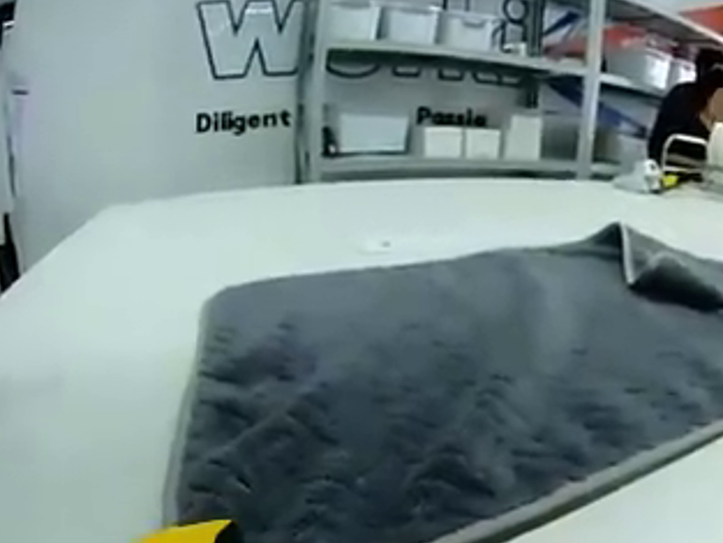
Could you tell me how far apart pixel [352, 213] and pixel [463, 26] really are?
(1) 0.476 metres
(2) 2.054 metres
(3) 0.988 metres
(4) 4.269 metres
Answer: 2
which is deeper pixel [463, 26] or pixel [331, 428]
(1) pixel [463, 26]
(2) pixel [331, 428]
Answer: 1
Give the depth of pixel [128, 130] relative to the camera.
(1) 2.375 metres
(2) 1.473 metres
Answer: 1
